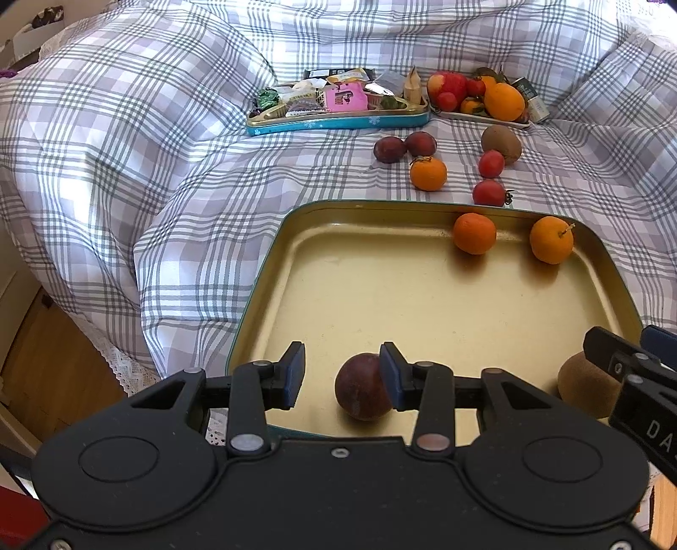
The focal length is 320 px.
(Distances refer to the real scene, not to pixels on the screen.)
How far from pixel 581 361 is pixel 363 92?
1.564 feet

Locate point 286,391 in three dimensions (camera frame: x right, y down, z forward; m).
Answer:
(-0.018, 0.038, 0.098)

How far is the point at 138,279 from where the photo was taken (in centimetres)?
31.7

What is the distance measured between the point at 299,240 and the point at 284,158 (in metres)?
0.176

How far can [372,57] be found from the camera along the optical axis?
21.29 inches

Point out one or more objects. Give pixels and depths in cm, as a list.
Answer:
- dark red plum (363, 391): 16.1 cm
- blue snack tin (338, 123): 44.6 cm
- checked blanket (126, 169): 33.7 cm
- fruit plate (477, 117): 44.7 cm

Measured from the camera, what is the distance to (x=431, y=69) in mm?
529

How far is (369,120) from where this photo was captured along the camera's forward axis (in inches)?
17.24

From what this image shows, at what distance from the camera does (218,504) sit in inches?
1.63

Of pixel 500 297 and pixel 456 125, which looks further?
pixel 456 125

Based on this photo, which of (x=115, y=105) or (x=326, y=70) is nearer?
(x=115, y=105)

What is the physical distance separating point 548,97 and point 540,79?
0.042 metres

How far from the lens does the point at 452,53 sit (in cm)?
49.0

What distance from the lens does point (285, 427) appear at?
0.187m

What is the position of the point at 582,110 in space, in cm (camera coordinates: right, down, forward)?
(45.4, -31.3, 40.3)

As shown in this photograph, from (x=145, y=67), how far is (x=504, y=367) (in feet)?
1.912

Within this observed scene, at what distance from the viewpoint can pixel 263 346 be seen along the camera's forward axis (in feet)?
0.731

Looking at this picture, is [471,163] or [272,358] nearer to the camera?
[272,358]
